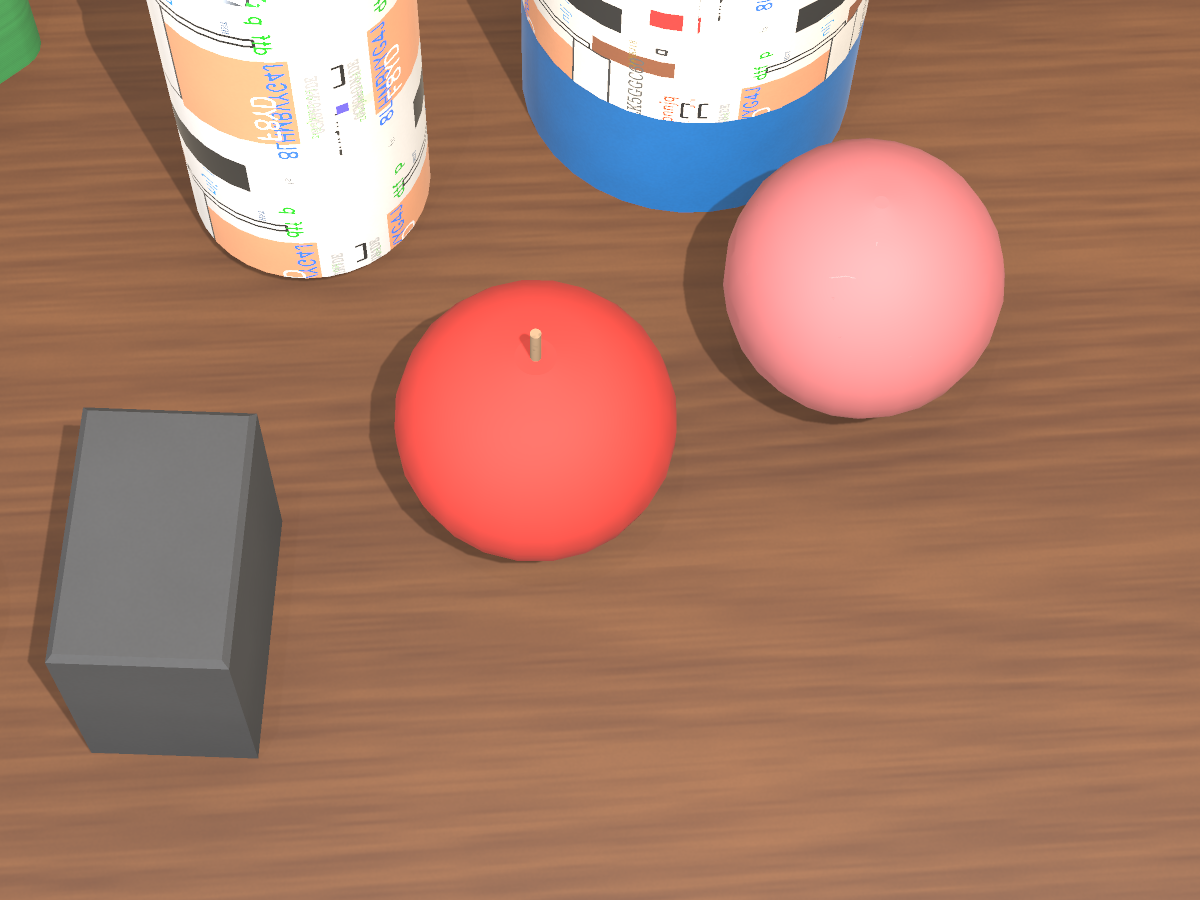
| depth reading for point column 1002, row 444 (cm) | 56.7 |
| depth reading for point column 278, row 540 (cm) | 54.6 |
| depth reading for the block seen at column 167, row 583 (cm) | 48.2 |
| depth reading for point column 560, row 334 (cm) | 51.0 |
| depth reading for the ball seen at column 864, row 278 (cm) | 51.5 |
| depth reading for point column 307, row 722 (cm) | 53.0 |
